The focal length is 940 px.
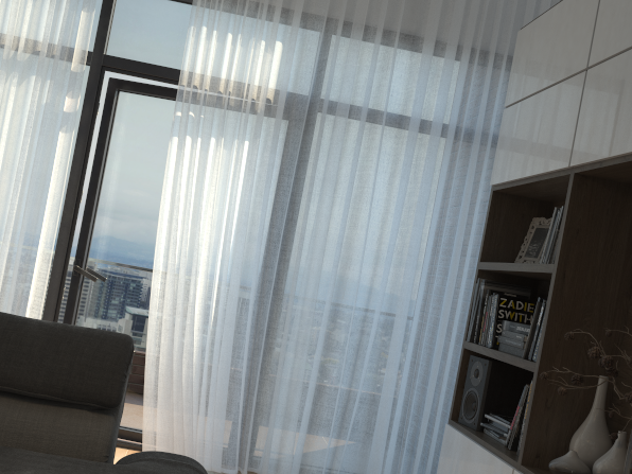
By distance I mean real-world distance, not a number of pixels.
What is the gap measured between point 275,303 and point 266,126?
94cm

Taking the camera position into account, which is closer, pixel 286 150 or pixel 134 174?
pixel 286 150

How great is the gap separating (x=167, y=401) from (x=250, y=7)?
6.68ft

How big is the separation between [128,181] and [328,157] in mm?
1153

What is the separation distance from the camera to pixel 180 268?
4690 mm

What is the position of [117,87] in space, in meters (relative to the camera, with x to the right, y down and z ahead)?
(-1.11, -0.83, 5.22)

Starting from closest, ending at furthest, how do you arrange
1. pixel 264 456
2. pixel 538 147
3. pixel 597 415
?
pixel 597 415 → pixel 538 147 → pixel 264 456

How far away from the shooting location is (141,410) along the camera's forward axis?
203 inches

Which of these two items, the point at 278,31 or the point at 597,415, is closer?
the point at 597,415

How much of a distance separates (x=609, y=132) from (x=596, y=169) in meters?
0.17

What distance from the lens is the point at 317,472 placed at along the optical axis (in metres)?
4.82

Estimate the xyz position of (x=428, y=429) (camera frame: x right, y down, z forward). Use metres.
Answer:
(0.61, 1.04, 5.07)

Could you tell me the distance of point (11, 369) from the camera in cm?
309

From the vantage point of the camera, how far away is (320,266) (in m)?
4.88

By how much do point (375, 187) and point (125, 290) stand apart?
150 centimetres

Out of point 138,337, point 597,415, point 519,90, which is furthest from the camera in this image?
point 138,337

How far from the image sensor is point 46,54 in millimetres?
4743

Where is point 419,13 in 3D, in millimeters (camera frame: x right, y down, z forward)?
(555, -1206, 5128)

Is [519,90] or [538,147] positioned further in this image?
[519,90]

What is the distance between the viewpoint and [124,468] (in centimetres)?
287

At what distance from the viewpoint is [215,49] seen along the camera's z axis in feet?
15.8

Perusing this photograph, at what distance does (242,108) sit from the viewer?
190 inches

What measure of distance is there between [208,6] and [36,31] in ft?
2.95
